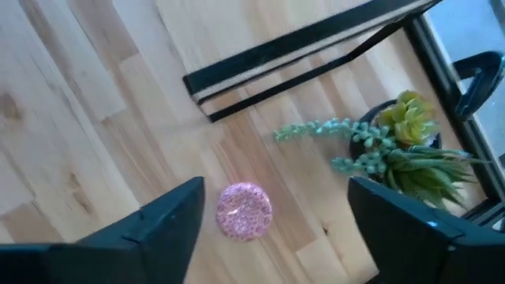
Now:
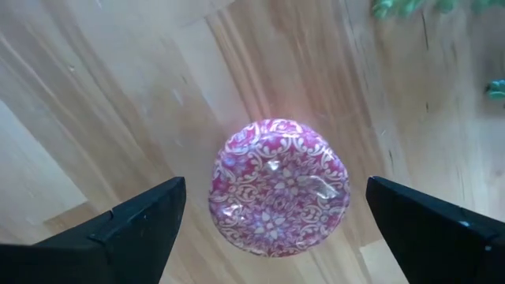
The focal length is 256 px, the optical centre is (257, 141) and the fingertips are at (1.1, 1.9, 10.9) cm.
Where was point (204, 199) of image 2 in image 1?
[213, 215]
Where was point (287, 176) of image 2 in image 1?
[245, 202]
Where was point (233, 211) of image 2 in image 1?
[225, 219]
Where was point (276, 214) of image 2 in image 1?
[243, 219]
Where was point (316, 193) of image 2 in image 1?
[257, 209]
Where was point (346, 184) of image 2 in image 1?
[269, 204]
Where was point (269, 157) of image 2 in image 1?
[238, 195]
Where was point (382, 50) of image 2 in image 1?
[282, 153]
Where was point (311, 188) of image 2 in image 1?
[255, 206]
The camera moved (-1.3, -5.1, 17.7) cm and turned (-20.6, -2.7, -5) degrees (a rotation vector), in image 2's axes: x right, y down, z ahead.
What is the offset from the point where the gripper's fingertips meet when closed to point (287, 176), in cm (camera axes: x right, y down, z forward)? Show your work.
Same point in image 1: (245, 202)
Lens distortion: small
With the camera's turn undone = (245, 202) rotated by (20.6, 2.7, 5) degrees = (256, 108)
Disparity in y = 108 - 176 = -68 px
Pixels from centre = 108 - 141 = -33 px
Depth = (focal length * move down - pixels from centre * move ahead) / disparity = (256 * (-5.1) - (-33) * 17.7) / (-68) = (-1305.6 - (-584.1)) / (-68) = -721.5 / (-68) = 10.6 cm
Right of the camera = (x - centre x) * depth / focal length = (287 - 257) * 10.6 / 256 = 1.2 cm
Down from the camera = (y - centre y) * depth / focal length = (176 - 141) * 10.6 / 256 = 1.4 cm
Offset = (right, down, depth) - fingertips = (1.2, 1.4, 10.6) - (1.1, 1.9, 10.9) = (0.1, -0.5, -0.3) cm
Is that point where the fingertips would close? yes
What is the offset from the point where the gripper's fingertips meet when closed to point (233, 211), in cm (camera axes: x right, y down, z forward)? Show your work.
Same point in image 1: (225, 219)
Lens distortion: small
With the camera's turn undone = (225, 219) rotated by (20.6, 2.7, 5) degrees = (236, 122)
Disparity in y = 122 - 211 = -89 px
Pixels from centre = 122 - 141 = -19 px
Depth = (focal length * move down - pixels from centre * move ahead) / disparity = (256 * (-5.1) - (-19) * 17.7) / (-89) = (-1305.6 - (-336.3)) / (-89) = -969.3 / (-89) = 10.9 cm
Right of the camera = (x - centre x) * depth / focal length = (233 - 257) * 10.9 / 256 = -1.0 cm
Down from the camera = (y - centre y) * depth / focal length = (211 - 141) * 10.9 / 256 = 3.0 cm
Offset = (right, down, depth) - fingertips = (-1.0, 3.0, 10.9) - (1.1, 1.9, 10.9) = (-2.1, 1.1, 0.0) cm
Is that point where the fingertips would close? maybe
